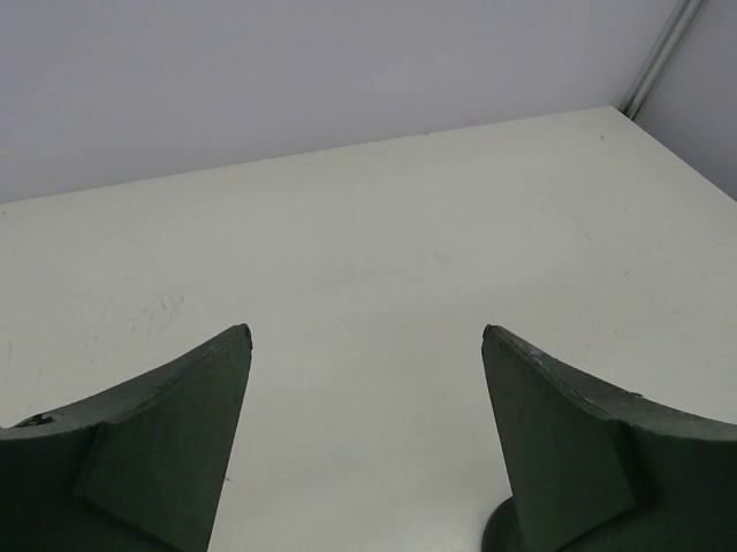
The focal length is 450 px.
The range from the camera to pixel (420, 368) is 46.5 cm.
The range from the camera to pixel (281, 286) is 51.5 cm.
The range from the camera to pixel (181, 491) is 9.6 cm.
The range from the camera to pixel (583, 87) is 78.8 cm.
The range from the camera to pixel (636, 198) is 67.3 cm.
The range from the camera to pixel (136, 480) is 7.8 cm.
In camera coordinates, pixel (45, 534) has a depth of 6.1 cm.
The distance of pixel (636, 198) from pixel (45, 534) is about 77.3 cm.
